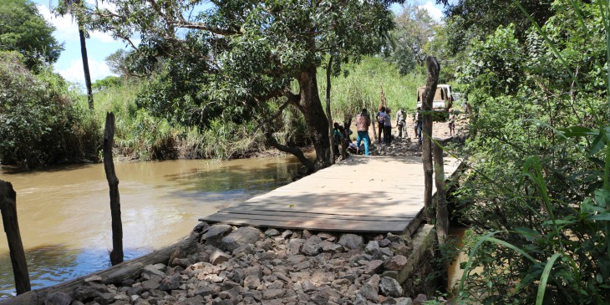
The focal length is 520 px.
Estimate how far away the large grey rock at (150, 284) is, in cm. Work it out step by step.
Edge pixels: (142, 284), (159, 283)
True size ≈ 15.6 cm
Apparent size = sqrt((159 - 142)^2 + (284 - 283)^2) = 17 px
Distance from the camera = focal length * true size / apparent size = 520 * 15.6 / 17 = 477.2 cm
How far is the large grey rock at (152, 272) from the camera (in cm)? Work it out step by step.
Edge pixels: (142, 273), (163, 272)
True size ≈ 20.0 cm
Apparent size = sqrt((163 - 142)^2 + (273 - 272)^2) = 21 px
Distance from the camera = focal length * true size / apparent size = 520 * 20.0 / 21 = 495.2 cm
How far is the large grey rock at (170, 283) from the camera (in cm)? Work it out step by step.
Edge pixels: (160, 284), (180, 284)
True size ≈ 18.3 cm
Apparent size = 180 - 160 = 20 px
Distance from the camera = focal length * true size / apparent size = 520 * 18.3 / 20 = 475.8 cm
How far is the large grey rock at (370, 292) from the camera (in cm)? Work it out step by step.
Edge pixels: (365, 282), (377, 302)
True size ≈ 20.1 cm
Apparent size = sqrt((377 - 365)^2 + (302 - 282)^2) = 23 px
Distance from the camera = focal length * true size / apparent size = 520 * 20.1 / 23 = 454.4 cm
